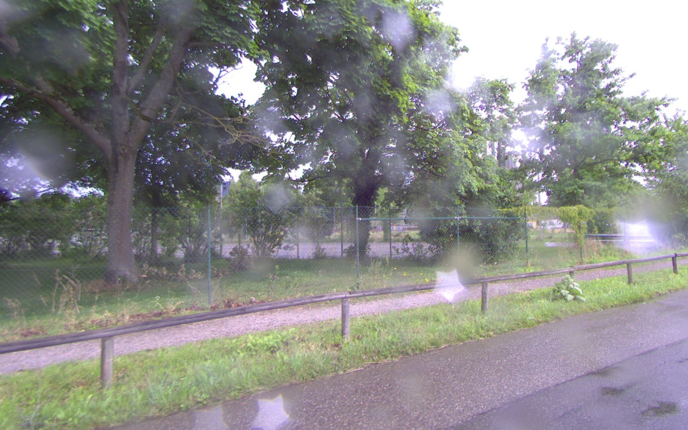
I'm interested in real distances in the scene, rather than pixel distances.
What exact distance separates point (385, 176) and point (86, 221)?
759 inches

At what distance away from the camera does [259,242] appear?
19.6m

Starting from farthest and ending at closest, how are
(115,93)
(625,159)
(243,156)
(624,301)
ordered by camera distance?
(625,159) > (243,156) > (115,93) > (624,301)

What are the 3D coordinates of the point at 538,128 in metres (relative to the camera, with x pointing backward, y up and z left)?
(-18.91, 3.92, -9.21)

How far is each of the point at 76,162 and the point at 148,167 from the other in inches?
127

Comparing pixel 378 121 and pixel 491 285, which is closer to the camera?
pixel 491 285

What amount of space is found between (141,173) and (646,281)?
636 inches

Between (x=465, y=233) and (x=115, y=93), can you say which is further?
(x=465, y=233)

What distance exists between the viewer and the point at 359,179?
1628 centimetres

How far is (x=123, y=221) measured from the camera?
418 inches

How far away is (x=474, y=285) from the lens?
344 inches

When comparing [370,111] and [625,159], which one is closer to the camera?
[370,111]

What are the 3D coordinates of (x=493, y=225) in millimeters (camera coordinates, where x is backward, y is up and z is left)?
(-13783, -331, -5122)

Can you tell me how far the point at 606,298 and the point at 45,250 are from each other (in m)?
30.8

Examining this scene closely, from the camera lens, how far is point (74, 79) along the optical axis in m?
6.42

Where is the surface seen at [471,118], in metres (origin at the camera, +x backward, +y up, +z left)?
(-13.69, 3.16, -4.35)

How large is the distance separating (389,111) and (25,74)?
727 centimetres

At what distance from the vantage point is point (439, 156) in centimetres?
1241

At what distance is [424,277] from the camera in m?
9.42

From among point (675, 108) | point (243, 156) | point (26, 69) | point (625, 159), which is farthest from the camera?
point (675, 108)

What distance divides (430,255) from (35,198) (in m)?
21.2

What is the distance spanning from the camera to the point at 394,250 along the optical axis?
19.0 meters

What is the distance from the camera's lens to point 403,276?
1002cm
